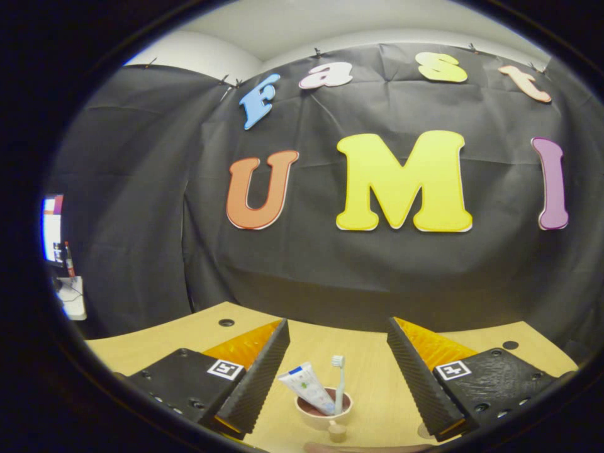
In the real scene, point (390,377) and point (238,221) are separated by 720 mm, point to point.
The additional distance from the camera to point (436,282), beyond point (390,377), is 116 mm.
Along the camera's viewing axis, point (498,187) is 312 mm out.
